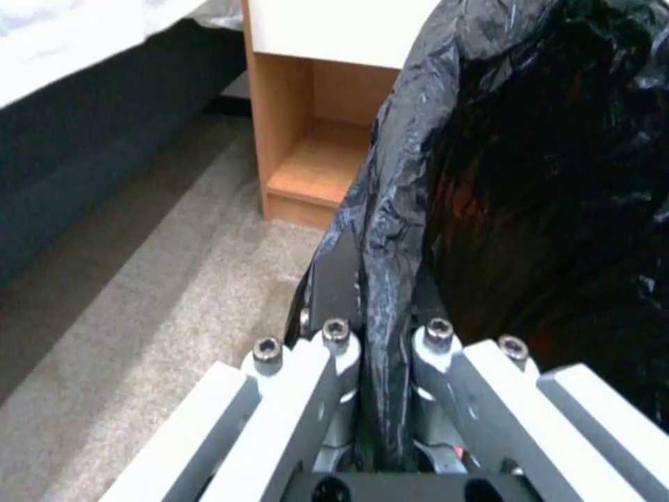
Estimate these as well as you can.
deeper of point (x=274, y=307) and point (x=516, y=297):
point (x=274, y=307)
less depth (point (x=20, y=308) vs point (x=341, y=459)):
point (x=341, y=459)
further back: point (x=249, y=208) or point (x=242, y=82):
point (x=242, y=82)
point (x=217, y=21) range from camera (mm):
611
